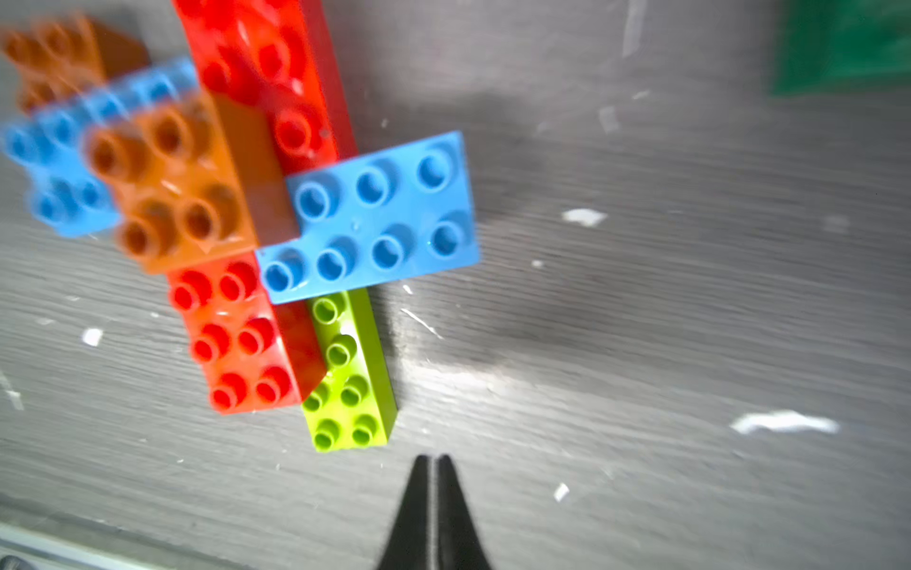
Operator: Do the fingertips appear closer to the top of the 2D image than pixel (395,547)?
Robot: Yes.
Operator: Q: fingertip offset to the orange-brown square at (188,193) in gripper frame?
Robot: Roughly 6.2 centimeters to the left, 7.2 centimeters up and 1.7 centimeters forward.
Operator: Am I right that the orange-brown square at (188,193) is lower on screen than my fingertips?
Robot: No.
